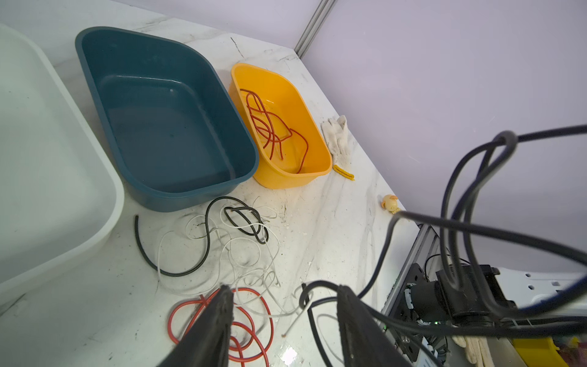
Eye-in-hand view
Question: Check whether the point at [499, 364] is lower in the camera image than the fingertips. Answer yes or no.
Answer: Yes.

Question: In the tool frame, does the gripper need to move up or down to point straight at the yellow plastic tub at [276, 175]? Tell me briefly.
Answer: You'd move down.

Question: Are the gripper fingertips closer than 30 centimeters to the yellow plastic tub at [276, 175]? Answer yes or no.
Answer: yes

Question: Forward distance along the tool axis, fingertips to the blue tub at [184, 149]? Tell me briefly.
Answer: Estimated 23.9 centimeters.

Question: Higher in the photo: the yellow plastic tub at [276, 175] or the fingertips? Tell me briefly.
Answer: In the photo, the yellow plastic tub at [276, 175] appears higher than the fingertips.

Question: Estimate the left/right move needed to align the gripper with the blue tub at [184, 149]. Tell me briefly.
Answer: From here, 15.3 centimeters left.

